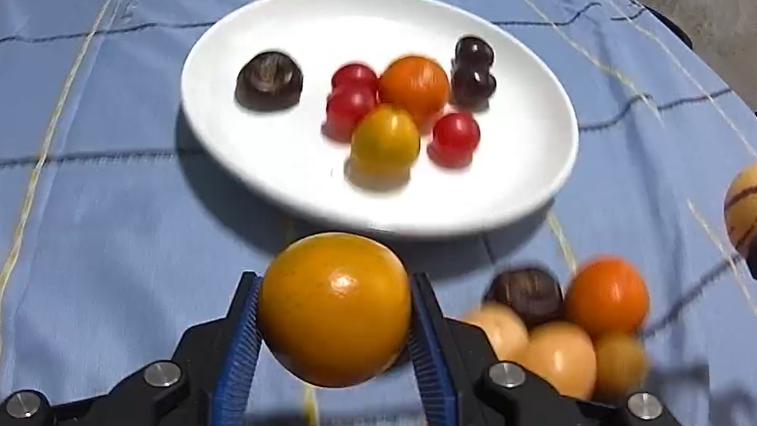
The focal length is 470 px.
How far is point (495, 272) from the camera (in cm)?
23.4
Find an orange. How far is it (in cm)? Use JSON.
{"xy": [334, 306], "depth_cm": 9.4}
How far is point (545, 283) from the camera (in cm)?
20.6
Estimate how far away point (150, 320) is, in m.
0.199
